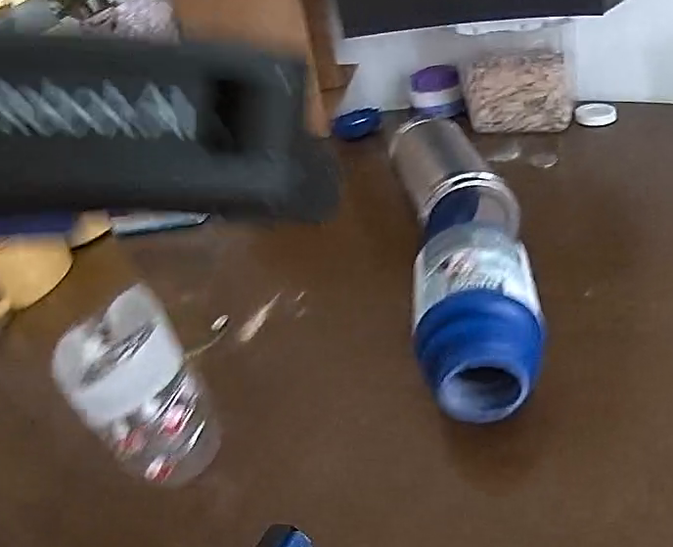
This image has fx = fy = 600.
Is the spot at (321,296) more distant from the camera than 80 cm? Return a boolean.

False

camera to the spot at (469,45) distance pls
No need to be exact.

~59 cm

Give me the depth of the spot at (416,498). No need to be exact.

~25 cm

